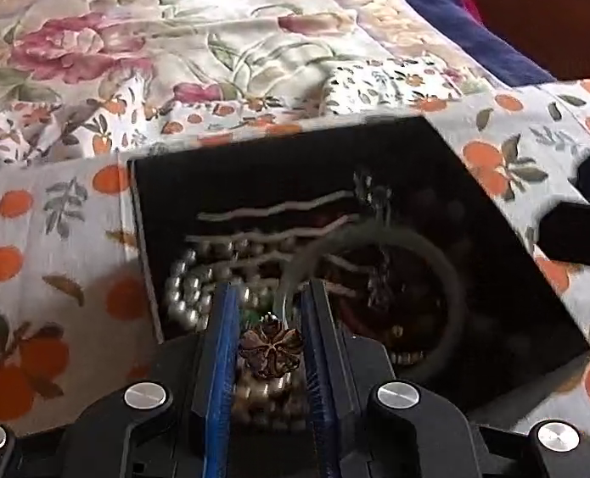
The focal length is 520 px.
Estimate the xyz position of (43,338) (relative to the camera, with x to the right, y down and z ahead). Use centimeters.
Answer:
(-10.1, 4.4, 19.4)

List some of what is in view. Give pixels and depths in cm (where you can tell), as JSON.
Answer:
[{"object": "black jewelry box", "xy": [511, 266], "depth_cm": 17.8}, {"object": "small brown flower-shaped ornament", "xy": [272, 347], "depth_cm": 18.5}, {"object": "green bangle", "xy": [451, 291]}]

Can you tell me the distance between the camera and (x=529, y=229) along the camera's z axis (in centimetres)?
25.8

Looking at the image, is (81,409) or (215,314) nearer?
(215,314)

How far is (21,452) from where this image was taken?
0.07 metres

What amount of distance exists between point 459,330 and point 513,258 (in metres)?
0.03

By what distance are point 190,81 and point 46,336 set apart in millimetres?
664

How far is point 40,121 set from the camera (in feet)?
2.21

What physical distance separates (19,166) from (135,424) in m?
0.57

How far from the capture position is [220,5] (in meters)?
0.99

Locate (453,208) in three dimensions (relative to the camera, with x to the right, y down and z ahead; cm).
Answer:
(6.4, -1.1, 20.3)

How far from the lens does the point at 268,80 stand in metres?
0.81

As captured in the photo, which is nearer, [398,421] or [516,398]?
[398,421]

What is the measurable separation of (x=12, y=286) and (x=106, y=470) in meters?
0.17

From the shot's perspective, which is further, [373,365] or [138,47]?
[138,47]

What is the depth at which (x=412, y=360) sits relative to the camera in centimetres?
18.8

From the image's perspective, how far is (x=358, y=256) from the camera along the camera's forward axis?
214 mm

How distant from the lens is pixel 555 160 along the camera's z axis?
298 mm
